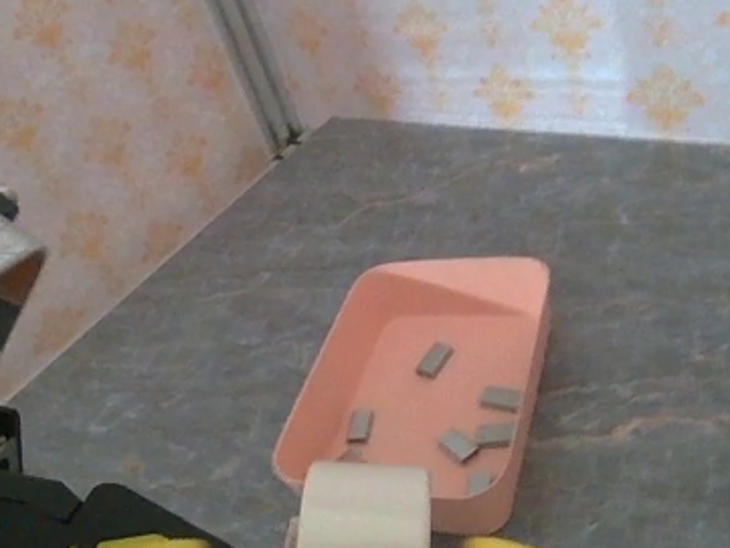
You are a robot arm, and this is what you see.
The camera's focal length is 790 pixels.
Q: If I'm looking through this camera, how far away is point (342,403) (centimetres)?
A: 49.7
Q: How much distance lies between point (263,290) and point (342,403), point to point (centimetres)?
A: 17.3
Q: How far back from the lens is point (633,227) (centimetres)?
A: 56.2
Q: Is point (245,174) or is point (106,116) the farther one from the camera?
A: point (245,174)
